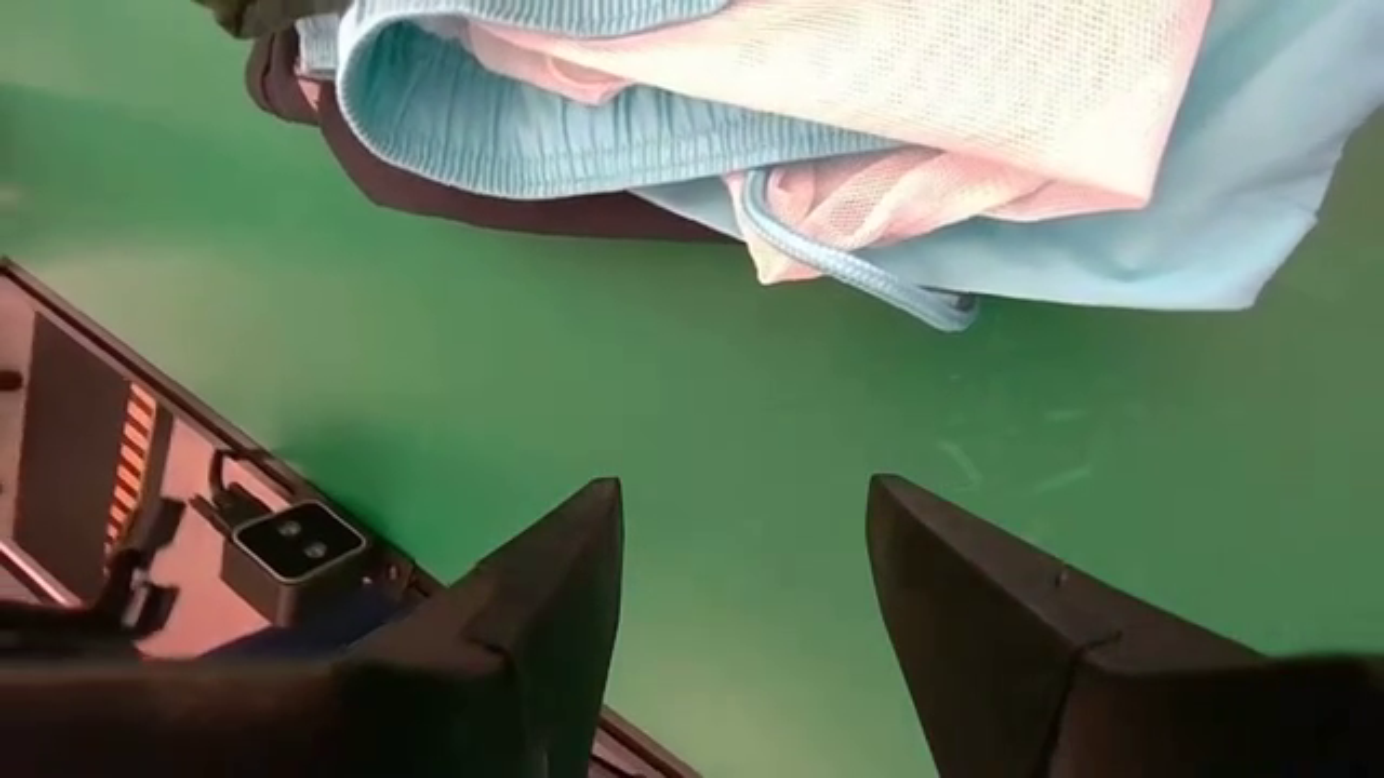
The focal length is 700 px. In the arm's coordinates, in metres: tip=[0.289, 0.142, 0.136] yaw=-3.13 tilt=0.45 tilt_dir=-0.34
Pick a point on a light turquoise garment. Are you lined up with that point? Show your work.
Light turquoise garment: at (1183, 256)
Spot straight below the gripper: (903, 367)
Gap right in the picture ≈ 0.064 m
Gap up in the picture ≈ 0.038 m
Picture right, in the arm's axes = (cos(yaw), sin(yaw)) = (cos(-3.13), sin(-3.13)) = (-1.000, -0.012)
Picture up, in the arm's axes = (-sin(yaw), cos(yaw)) = (0.012, -1.000)
Move = gap right · picture right + gap up · picture up = 0.064 · (-1.000, -0.012) + 0.038 · (0.012, -1.000) = (-0.064, -0.039) m
Goal = tip + move = (0.289, 0.142) + (-0.064, -0.039) = (0.225, 0.103) m
Distance to move = √((-0.064)² + (-0.039)²) = 0.075 m
Lined up (within 0.02 m)? 0.075 ≥ 0.02, so no
